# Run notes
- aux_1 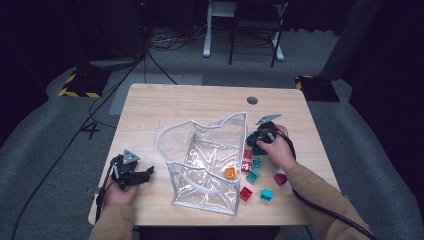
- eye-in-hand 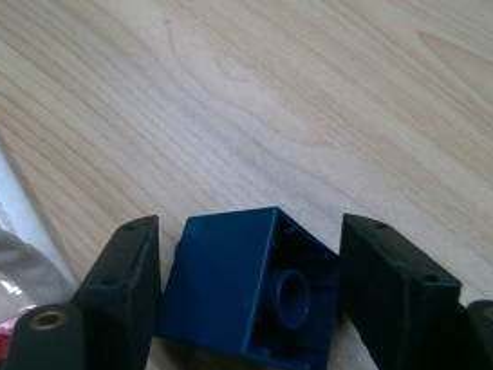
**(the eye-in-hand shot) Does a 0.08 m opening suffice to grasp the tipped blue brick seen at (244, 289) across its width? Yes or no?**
yes

